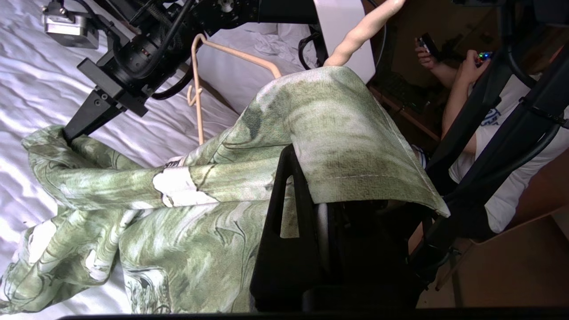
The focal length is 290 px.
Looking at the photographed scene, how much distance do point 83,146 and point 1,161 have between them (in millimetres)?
269

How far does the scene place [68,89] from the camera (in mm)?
638

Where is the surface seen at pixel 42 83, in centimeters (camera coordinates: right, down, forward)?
(-52.3, -17.6, 61.5)

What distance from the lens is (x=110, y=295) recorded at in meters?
0.403

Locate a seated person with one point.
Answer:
[489,120]

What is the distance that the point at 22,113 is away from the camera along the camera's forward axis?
54.4 centimetres

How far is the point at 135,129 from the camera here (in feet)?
2.116

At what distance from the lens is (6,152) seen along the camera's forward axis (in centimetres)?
47.9

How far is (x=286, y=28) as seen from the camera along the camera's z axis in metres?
1.536

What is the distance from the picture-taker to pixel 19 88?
0.579m

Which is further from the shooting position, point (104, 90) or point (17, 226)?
point (17, 226)

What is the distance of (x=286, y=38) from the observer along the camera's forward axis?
1528mm

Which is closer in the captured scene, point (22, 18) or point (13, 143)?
point (13, 143)

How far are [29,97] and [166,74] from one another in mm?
439

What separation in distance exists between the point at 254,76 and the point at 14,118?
978 millimetres

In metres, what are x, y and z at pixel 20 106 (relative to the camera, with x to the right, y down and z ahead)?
(-0.511, -0.114, 0.553)

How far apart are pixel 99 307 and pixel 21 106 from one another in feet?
1.430

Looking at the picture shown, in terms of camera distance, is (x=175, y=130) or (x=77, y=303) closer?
(x=77, y=303)
